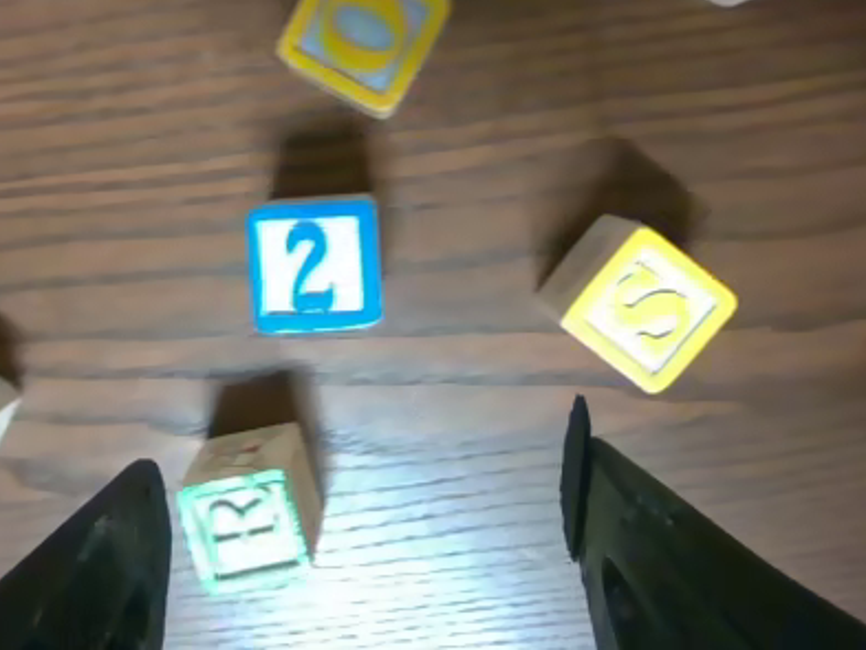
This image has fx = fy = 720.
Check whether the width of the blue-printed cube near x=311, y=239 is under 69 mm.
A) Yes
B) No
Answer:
A
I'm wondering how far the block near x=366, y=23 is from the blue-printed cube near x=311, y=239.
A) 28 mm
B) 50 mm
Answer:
B
